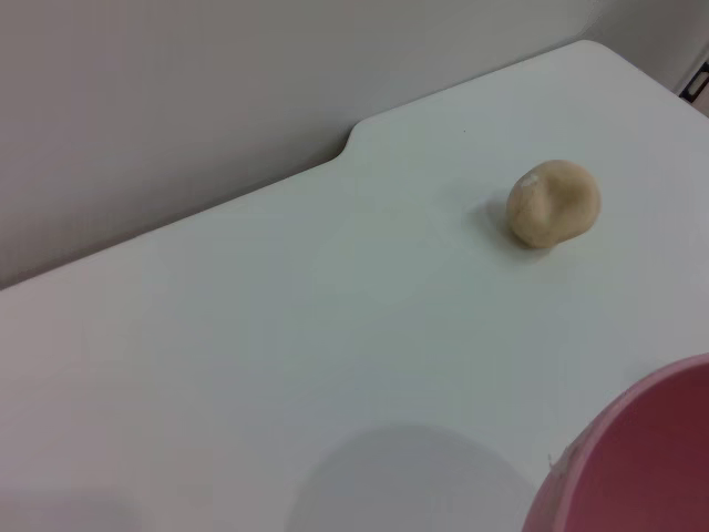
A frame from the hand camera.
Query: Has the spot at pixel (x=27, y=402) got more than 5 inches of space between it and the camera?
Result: yes
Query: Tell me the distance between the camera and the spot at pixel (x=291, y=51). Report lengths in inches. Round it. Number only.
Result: 16
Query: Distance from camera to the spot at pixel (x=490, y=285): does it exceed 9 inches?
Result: yes
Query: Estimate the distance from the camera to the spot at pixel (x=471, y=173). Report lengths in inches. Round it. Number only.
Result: 20
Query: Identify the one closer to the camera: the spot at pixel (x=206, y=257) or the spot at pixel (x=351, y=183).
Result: spot at pixel (x=206, y=257)
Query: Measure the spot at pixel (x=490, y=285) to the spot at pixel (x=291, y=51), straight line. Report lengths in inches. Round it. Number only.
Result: 7
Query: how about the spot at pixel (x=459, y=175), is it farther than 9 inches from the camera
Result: yes
